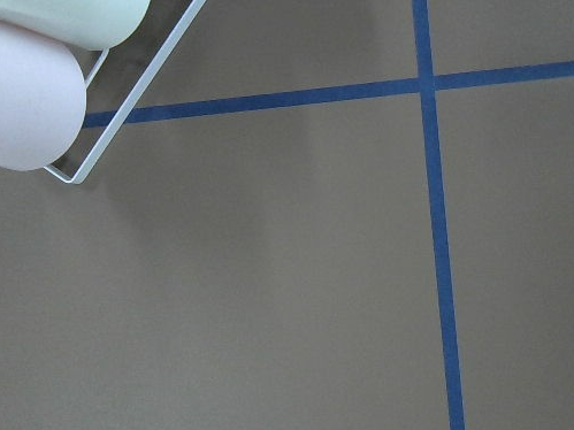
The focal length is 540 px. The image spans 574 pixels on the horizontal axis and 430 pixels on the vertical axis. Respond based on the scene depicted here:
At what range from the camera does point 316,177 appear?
1.196ft

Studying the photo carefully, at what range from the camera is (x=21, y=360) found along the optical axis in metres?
0.386

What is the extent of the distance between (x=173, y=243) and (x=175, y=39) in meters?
0.139

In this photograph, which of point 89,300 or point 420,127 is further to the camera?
point 89,300

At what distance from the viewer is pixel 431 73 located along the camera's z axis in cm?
35.6

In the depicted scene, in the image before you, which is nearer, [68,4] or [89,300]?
[68,4]

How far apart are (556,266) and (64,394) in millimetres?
351

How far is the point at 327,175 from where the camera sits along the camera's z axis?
36.4cm

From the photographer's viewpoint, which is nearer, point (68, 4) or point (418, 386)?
point (68, 4)

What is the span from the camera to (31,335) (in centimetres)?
38.5

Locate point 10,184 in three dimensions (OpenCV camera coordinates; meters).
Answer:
(-0.193, -0.021, 0.385)

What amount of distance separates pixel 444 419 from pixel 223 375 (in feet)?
0.508

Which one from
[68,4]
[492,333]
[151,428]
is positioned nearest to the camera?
[68,4]

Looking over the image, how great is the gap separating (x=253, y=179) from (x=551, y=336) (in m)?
0.228

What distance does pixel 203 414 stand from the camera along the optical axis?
1.230 ft

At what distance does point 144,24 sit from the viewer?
0.372 metres

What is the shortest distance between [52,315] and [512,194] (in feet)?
1.078

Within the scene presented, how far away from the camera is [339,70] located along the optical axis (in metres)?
0.362

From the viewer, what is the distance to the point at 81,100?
28.7cm

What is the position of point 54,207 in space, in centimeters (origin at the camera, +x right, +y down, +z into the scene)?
(-16.2, -0.5, 38.2)

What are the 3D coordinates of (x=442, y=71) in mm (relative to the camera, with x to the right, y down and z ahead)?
(104, -96, 355)

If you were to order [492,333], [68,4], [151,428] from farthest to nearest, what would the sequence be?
[151,428]
[492,333]
[68,4]

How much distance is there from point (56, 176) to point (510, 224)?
30.6cm
